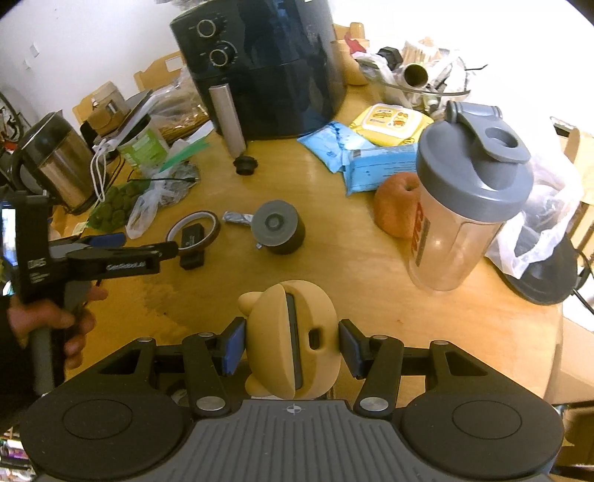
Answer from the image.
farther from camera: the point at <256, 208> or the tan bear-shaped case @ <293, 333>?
the point at <256, 208>
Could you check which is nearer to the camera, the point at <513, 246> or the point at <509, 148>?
the point at <509, 148>
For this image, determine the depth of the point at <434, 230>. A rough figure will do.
20 cm
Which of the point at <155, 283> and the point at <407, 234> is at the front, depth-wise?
the point at <407, 234>
